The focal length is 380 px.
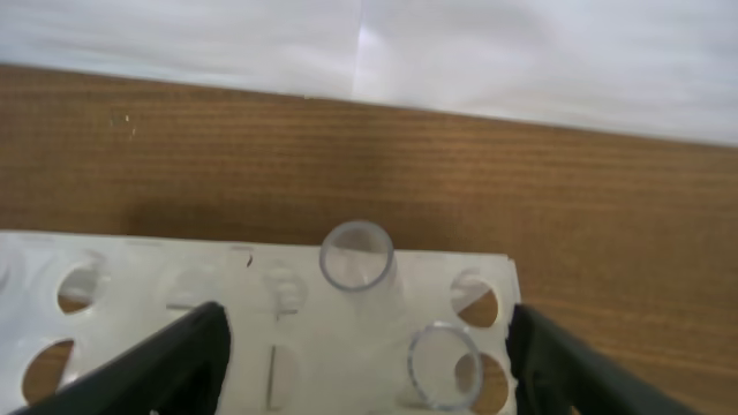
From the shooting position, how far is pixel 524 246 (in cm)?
23.6

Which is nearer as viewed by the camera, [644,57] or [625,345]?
[625,345]

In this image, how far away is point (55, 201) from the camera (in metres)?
0.22

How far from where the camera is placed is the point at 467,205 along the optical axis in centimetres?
24.6

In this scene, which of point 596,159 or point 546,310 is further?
point 596,159

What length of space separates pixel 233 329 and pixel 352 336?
36mm

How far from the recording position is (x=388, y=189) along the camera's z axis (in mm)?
246

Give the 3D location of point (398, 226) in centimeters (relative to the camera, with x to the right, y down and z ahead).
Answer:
(1.9, 1.0, 23.4)

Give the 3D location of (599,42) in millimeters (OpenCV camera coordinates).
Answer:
(141, -103, 227)

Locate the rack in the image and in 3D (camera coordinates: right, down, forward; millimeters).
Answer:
(137,287), at (-70, 23, 115)

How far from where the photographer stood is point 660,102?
0.27 meters

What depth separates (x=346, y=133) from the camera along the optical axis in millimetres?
264

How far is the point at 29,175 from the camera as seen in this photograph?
0.23m

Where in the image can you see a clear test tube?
(359, 259)

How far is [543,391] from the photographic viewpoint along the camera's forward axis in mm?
79

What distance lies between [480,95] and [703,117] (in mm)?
166

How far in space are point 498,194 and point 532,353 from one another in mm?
183

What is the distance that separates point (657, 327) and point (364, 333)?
0.20 m

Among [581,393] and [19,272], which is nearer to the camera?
[581,393]
